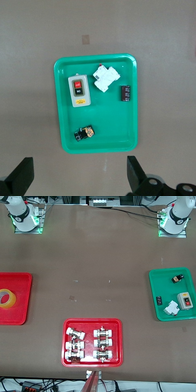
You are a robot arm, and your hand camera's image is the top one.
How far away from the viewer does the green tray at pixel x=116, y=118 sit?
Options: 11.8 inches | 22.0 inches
22.0 inches

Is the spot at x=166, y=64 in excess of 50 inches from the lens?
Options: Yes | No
No

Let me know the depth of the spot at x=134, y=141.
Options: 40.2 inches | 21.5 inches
21.5 inches

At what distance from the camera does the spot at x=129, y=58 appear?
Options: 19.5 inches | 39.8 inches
19.5 inches

